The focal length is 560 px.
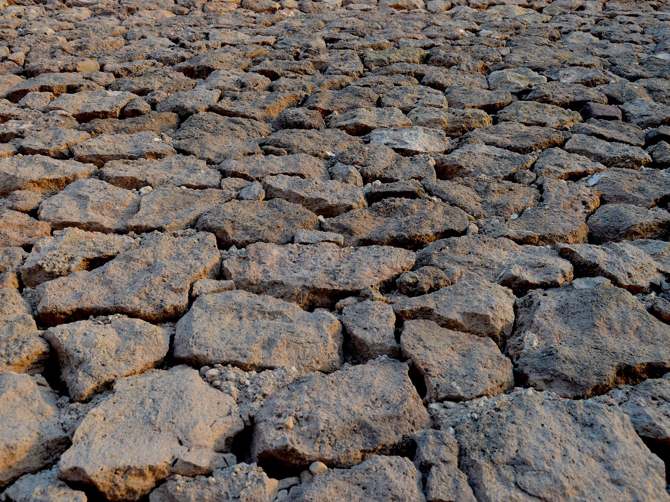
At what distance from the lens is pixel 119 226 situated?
6.79 ft

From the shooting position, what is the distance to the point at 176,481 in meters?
1.26

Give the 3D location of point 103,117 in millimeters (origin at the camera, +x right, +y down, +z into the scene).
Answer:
(-1184, -682, 2848)

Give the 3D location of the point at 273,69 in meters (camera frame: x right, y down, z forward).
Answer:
(-0.38, -1.12, 3.46)

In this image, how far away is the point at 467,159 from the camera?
2607 millimetres

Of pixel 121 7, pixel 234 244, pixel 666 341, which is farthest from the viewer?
pixel 121 7

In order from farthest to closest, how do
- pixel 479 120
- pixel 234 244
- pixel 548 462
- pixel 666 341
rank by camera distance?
pixel 479 120
pixel 234 244
pixel 666 341
pixel 548 462

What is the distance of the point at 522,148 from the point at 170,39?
254cm

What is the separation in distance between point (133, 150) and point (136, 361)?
1.31 metres

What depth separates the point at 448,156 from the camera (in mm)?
2625

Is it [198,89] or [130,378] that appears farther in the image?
[198,89]

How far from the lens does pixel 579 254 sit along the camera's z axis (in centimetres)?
197

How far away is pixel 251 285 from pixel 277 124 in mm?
1324

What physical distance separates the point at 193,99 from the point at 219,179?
85 cm

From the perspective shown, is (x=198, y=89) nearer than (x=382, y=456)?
No

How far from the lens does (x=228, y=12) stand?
4.59 metres

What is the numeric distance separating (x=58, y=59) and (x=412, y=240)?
2637 millimetres

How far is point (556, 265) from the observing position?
1944mm

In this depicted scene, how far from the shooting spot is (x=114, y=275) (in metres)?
1.80

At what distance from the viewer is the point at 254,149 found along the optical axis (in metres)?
2.61

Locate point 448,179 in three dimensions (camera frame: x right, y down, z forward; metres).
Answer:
(0.51, -0.32, 2.54)

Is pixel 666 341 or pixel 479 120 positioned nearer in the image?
pixel 666 341

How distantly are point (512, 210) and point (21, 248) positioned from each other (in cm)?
184
